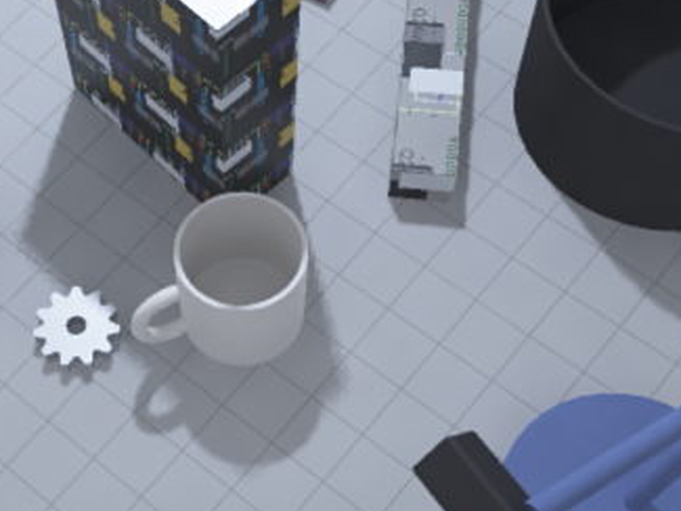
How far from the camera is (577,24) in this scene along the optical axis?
94.9 centimetres

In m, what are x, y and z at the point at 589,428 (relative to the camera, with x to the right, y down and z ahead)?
(0.146, 0.104, 0.791)

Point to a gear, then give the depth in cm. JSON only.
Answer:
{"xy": [70, 317], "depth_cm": 81.0}

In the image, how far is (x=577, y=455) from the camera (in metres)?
0.782

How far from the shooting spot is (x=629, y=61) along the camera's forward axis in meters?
0.935

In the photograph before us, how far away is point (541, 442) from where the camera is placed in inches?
30.88

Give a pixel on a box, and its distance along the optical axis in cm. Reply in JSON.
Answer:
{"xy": [432, 72], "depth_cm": 88.7}

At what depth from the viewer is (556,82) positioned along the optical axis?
82.0 cm

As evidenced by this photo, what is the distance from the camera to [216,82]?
28.26 inches

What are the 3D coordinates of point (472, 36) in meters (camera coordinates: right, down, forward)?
(0.091, -0.156, 0.946)

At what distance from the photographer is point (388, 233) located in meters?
0.867

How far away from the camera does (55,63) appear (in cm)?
92.0

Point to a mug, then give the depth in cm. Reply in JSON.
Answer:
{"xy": [235, 271], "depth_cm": 84.3}
